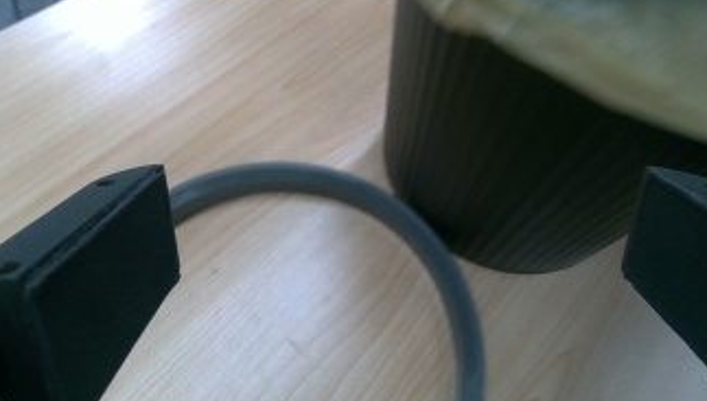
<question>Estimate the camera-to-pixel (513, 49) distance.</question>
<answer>17.9 cm</answer>
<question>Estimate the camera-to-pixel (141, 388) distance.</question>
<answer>28.5 cm</answer>
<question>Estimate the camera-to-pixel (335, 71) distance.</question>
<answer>41.0 cm</answer>
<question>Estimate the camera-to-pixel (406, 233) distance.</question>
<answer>33.0 cm</answer>
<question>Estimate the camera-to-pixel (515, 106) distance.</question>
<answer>20.2 cm</answer>
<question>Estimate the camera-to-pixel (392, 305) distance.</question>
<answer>31.5 cm</answer>
